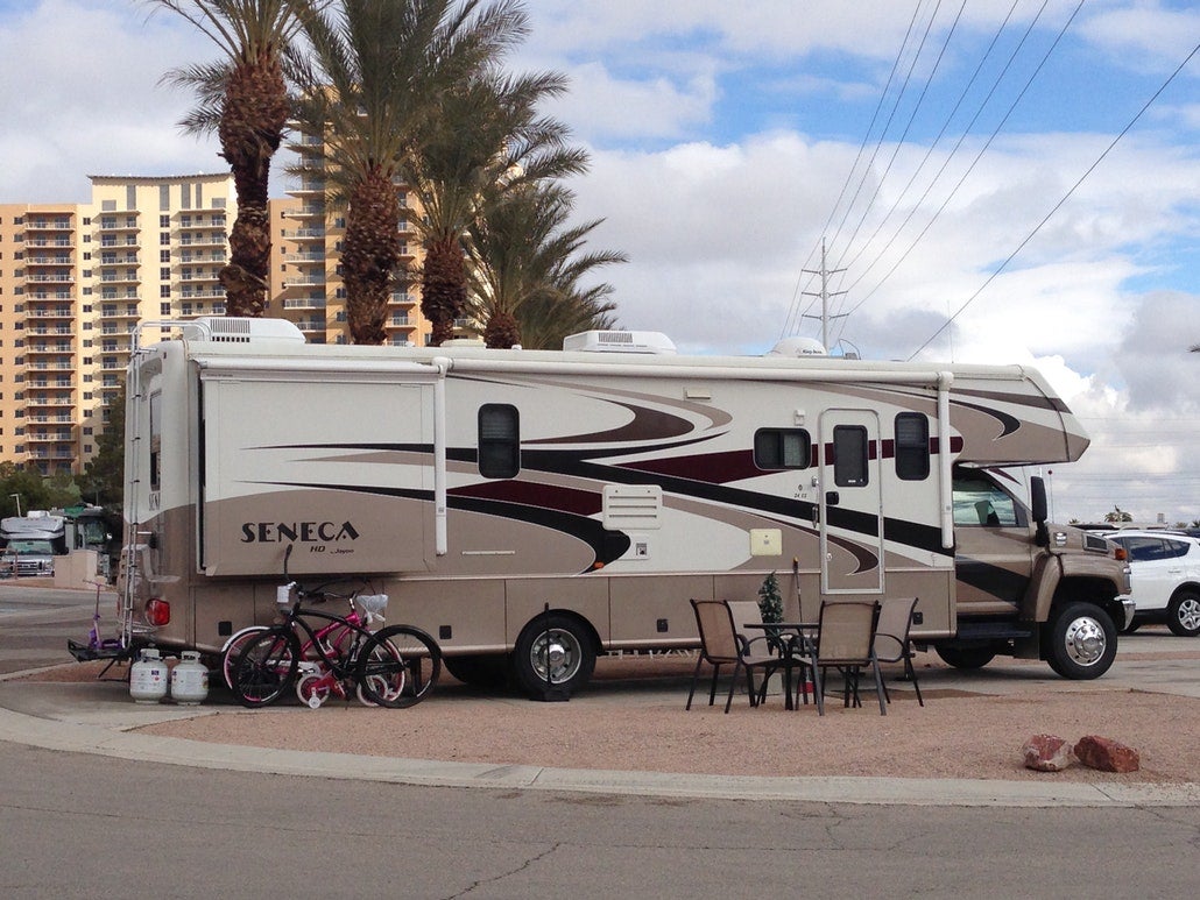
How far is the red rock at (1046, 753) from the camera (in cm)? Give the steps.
Edges: (1022, 755), (1075, 755)
Actual span ≈ 35.4 cm
Span in the image = 1075 - 1022 = 53 px
Focal length ≈ 1480 px
Depth = focal length · actual span / span in the image = 1480 · 35.4 / 53 = 988.5 cm
